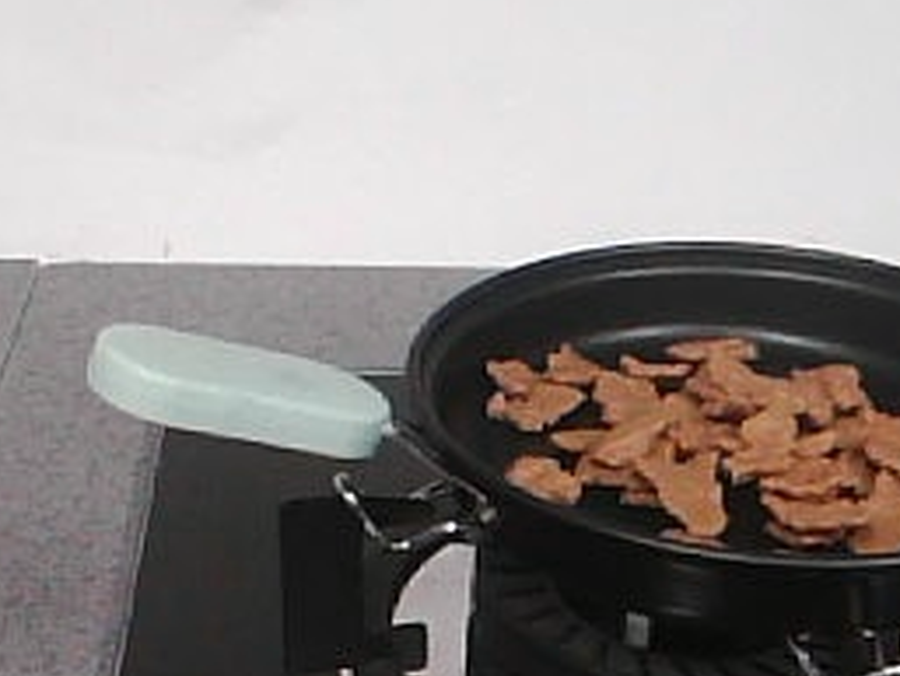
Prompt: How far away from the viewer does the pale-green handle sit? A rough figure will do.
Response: 34 centimeters.

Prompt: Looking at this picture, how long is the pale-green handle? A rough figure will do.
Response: 6 centimeters.

